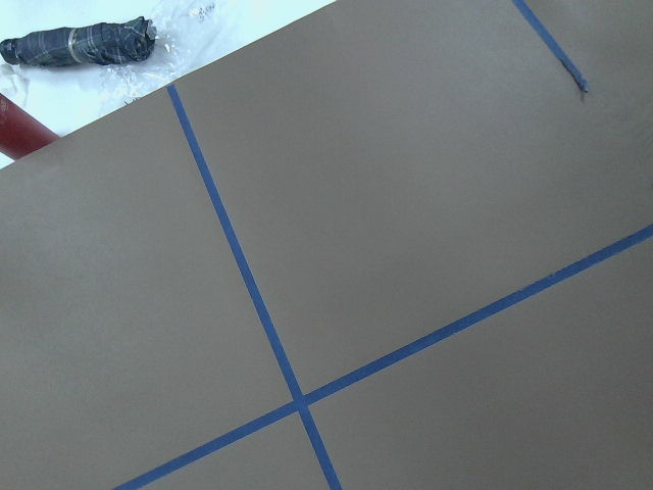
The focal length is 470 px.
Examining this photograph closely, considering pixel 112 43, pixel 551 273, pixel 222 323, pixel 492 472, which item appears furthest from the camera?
pixel 112 43

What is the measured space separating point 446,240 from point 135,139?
375mm

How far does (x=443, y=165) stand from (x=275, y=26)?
0.37m

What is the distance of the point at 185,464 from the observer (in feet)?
1.48

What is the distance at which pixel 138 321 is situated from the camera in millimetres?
497

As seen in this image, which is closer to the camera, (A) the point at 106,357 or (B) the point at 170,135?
(A) the point at 106,357

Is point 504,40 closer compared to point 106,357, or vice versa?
point 106,357

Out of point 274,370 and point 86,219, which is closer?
point 274,370

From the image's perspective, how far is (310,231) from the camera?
49.6 cm

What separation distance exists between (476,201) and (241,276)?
25.3 centimetres

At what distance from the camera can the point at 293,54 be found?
0.56m

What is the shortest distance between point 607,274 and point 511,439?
0.18 metres

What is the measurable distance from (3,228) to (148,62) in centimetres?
30.7

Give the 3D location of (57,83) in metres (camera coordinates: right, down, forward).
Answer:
(-0.414, -0.253, 0.726)

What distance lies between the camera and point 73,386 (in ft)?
1.60

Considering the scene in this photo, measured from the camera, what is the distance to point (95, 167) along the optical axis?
1.825 ft

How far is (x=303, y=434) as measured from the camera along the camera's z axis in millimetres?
443

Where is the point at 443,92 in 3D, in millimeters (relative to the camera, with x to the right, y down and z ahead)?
(127, -169, 518)

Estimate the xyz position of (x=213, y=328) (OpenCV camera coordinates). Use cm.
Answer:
(-11.5, 8.2, 48.3)

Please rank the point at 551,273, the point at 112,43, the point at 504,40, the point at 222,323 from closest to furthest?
the point at 551,273 < the point at 222,323 < the point at 504,40 < the point at 112,43

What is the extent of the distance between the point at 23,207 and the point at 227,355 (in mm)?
310

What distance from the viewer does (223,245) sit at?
1.660ft

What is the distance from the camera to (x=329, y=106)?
0.53 metres
